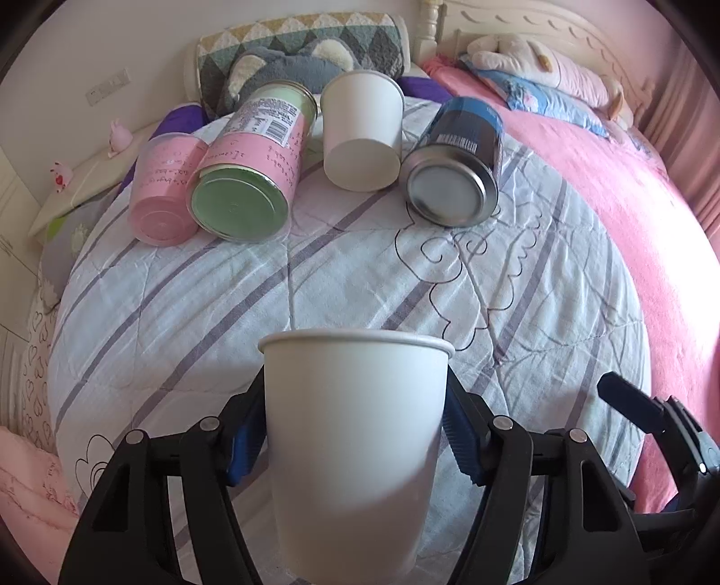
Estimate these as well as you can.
The difference in camera distance, the pink cup at pixel 164,188 minus the white paper cup at pixel 355,446, is 0.067 meters.
The distance from the camera to the pink-and-green can at pixel 250,166 is 0.125 meters.
Along the camera's viewing axis, the blue-black can at pixel 458,166 is 0.134 meters out.
In the real scene, the striped round table at pixel 540,288 and the pink-and-green can at pixel 250,166 are separated by 0.192 meters, point to point.
Looking through the camera, the striped round table at pixel 540,288 is about 0.156 meters away.
Comparing how far the surface at 352,203 and the surface at 179,185 are from the camera, the nearer is the surface at 179,185.
Of the surface at 189,446 and the surface at 452,313, the one in front from the camera's view is the surface at 189,446.
